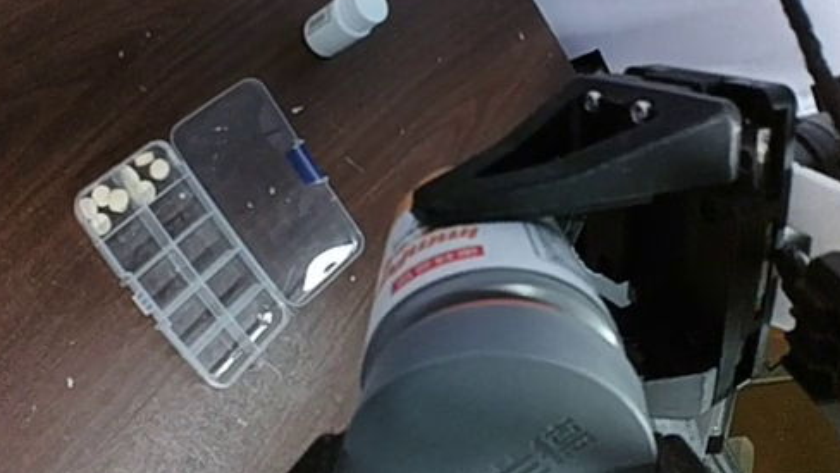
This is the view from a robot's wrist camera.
Question: If a grasp were aimed at the exact centre of this view, on which side of the lid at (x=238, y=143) would the gripper close, right or left?
Answer: right

Question: The lid lands on which side, left or right, if the image is flipped side-to-side?
Answer: right

